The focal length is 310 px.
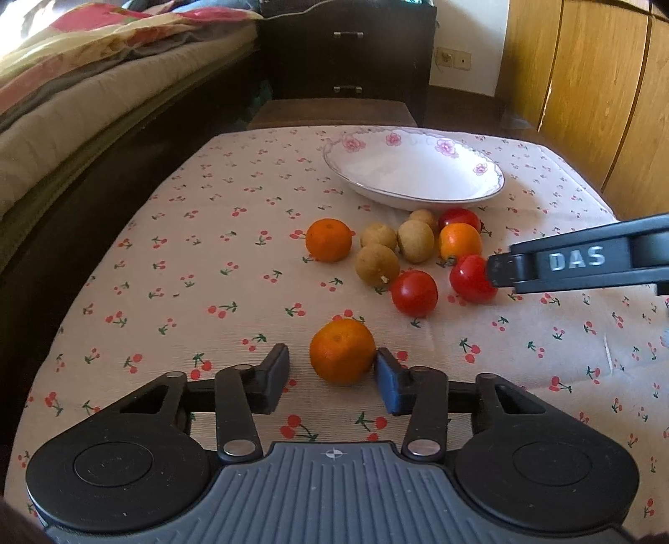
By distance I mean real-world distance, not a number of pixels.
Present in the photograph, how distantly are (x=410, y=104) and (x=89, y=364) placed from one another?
112.1 centimetres

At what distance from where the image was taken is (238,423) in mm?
70

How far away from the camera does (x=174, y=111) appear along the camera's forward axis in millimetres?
377

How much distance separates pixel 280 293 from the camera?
0.675ft

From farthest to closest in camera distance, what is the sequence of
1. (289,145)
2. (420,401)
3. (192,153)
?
1. (192,153)
2. (289,145)
3. (420,401)

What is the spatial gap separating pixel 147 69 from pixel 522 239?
49.0 centimetres

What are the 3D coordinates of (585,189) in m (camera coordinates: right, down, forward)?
(0.368, -0.137, 0.331)

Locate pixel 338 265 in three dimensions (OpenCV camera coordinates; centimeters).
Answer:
(0.3, -1.3, 22.5)

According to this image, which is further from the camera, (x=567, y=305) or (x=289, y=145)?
(x=289, y=145)

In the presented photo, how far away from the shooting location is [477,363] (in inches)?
6.66

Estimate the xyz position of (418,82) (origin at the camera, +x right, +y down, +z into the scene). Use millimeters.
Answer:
(288, -680, 873)

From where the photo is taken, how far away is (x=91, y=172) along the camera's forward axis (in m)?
0.228

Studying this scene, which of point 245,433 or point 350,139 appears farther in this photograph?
point 350,139

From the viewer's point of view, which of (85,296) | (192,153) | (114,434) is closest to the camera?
(114,434)

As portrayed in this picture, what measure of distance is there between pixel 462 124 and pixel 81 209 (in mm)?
1369

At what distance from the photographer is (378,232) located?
216mm

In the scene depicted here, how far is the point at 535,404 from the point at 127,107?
44.5 centimetres

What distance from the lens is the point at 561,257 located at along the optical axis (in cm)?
9.3

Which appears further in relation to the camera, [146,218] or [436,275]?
[146,218]

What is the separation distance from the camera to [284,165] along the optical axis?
1.134ft

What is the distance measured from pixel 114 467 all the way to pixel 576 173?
0.579 m

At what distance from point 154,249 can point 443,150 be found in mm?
333

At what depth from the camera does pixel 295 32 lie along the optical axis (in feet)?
2.441
